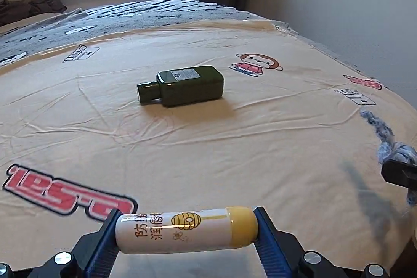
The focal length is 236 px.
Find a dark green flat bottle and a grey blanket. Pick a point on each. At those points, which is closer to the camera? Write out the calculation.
Dark green flat bottle: pixel (182, 84), depth ≈ 26.7 cm
Grey blanket: pixel (43, 36), depth ≈ 57.1 cm
Comparison: 26.7 < 57.1
Closer: dark green flat bottle
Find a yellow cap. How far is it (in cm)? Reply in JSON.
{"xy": [244, 227], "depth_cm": 9.8}
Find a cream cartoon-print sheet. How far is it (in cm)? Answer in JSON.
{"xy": [226, 143], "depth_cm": 22.9}
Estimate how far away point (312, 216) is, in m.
0.17
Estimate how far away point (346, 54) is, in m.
1.06
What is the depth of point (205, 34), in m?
0.53
